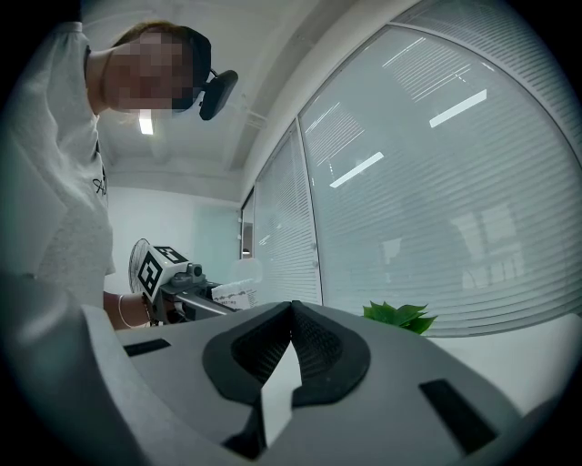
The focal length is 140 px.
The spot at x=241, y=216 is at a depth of 2.598 metres.
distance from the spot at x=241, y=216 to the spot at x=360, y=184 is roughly 2.444 metres
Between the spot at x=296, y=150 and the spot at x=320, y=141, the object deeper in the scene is the spot at x=296, y=150.
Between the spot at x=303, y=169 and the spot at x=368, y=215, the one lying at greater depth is the spot at x=303, y=169.
